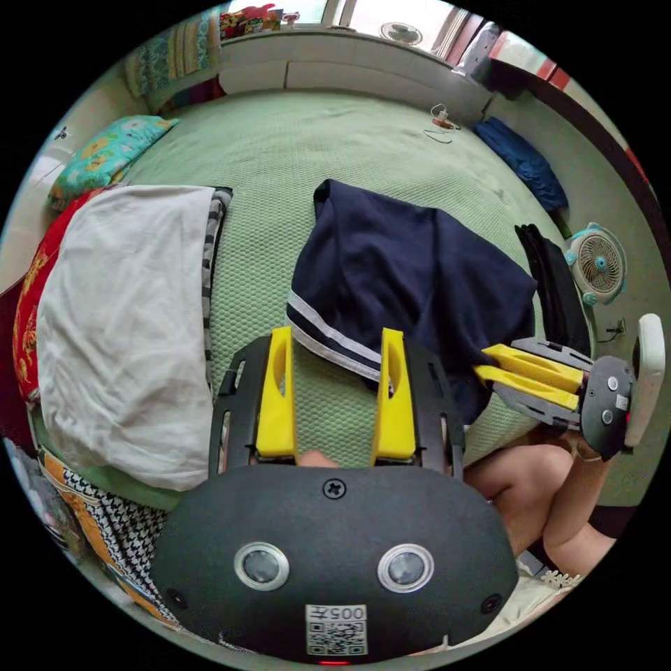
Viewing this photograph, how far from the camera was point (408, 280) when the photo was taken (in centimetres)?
26.2

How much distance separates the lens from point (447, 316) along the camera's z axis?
250 mm

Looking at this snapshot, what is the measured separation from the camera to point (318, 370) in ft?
0.767

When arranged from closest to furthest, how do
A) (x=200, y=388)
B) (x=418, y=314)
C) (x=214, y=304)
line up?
1. (x=200, y=388)
2. (x=214, y=304)
3. (x=418, y=314)

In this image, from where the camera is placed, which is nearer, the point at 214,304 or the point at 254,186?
the point at 214,304

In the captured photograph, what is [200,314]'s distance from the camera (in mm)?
184

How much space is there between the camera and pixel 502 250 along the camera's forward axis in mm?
316

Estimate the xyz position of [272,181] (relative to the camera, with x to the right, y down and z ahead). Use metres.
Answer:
(-0.117, -0.281, 0.269)

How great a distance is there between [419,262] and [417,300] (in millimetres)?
68

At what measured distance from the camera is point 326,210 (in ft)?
0.746

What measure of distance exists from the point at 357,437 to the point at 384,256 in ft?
0.802

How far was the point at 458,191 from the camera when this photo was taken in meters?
0.346

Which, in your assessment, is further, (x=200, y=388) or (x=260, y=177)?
(x=260, y=177)

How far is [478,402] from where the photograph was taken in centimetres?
23.5

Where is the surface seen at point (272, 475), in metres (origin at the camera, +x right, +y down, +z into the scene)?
(-0.020, 0.041, 0.049)

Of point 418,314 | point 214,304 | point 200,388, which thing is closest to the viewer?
point 200,388

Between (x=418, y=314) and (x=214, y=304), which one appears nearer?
(x=214, y=304)

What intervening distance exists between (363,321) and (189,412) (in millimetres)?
225

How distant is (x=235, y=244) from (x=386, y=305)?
0.228 metres

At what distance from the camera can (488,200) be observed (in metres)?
0.368

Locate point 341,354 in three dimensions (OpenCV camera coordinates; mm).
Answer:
(3, 15, 214)

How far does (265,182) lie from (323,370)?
334mm

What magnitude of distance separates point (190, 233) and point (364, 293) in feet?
0.781
